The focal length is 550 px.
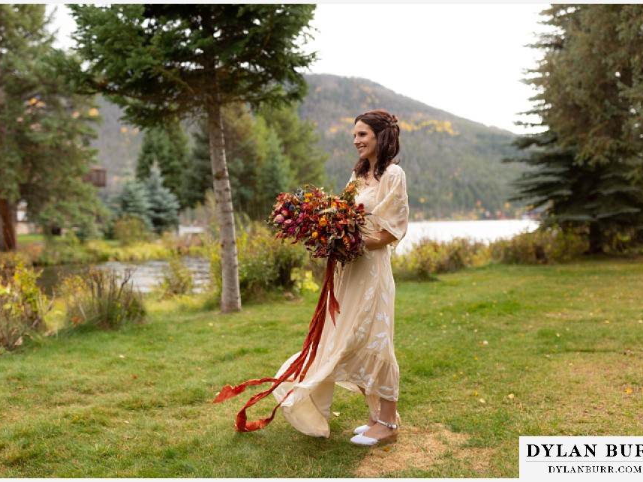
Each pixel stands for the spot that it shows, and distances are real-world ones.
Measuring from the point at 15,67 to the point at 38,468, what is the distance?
22.9 meters

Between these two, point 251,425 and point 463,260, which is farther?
point 463,260

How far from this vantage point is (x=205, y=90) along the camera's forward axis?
8850mm

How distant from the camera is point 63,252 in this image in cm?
2411

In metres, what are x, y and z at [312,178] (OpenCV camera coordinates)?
(-0.73, -5.05, 43.90)

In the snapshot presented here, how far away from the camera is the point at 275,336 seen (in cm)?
741

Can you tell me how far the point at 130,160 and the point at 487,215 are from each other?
144 feet

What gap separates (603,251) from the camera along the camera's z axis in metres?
17.9

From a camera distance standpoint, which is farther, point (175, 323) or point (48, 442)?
point (175, 323)

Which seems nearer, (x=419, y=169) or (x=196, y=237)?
(x=196, y=237)

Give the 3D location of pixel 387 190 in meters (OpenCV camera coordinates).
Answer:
(0.44, -0.34, 3.68)

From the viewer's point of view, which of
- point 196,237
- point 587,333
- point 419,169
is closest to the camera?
point 587,333

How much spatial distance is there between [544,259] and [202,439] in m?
14.9

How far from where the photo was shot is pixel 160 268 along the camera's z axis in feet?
74.1

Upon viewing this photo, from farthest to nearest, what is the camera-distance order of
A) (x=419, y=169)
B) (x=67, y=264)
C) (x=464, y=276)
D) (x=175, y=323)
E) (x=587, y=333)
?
(x=419, y=169)
(x=67, y=264)
(x=464, y=276)
(x=175, y=323)
(x=587, y=333)

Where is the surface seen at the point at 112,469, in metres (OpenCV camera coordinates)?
(-1.31, 1.44, 3.42)

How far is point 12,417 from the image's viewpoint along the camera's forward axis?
4382 millimetres

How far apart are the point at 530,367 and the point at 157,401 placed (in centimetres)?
370

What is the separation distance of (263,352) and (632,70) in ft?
35.7

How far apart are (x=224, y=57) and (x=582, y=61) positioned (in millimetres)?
9950

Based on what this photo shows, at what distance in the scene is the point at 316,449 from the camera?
3713 millimetres

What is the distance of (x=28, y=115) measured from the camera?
2273 centimetres

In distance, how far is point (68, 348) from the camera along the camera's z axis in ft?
21.7
